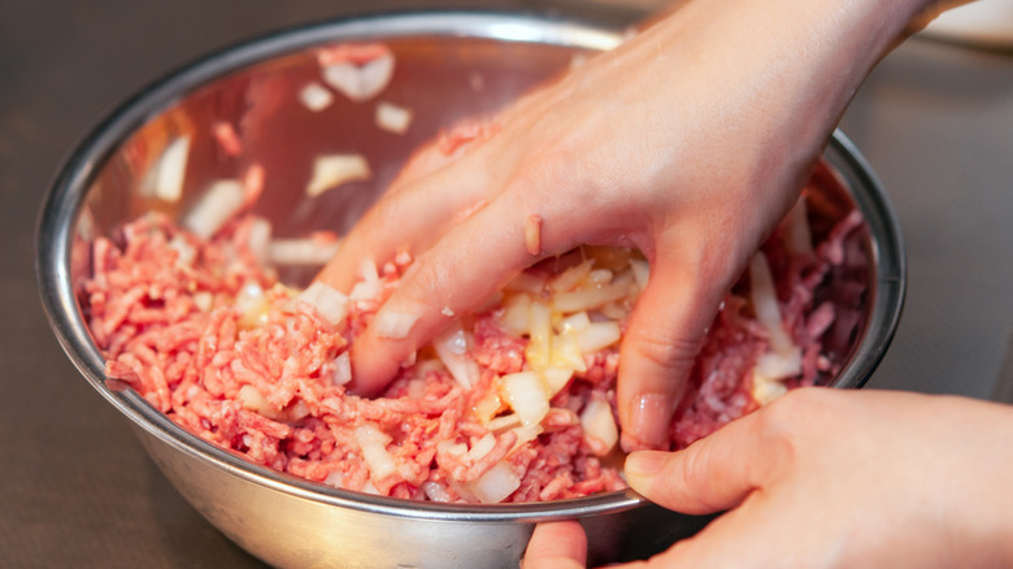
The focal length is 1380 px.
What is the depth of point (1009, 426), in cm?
29.7
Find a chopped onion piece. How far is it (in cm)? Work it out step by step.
Position in the image: (768, 303)
Endpoints: (753, 255), (782, 352)
Size in the image = √((782 - 753)² + (352 - 255)²) = 101 px
Real size ≈ 3.1 cm
Depth = focal length · real size / size in the image = 1380 · 3.1 / 101 = 42.4 cm
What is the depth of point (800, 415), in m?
0.306
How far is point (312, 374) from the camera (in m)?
0.379
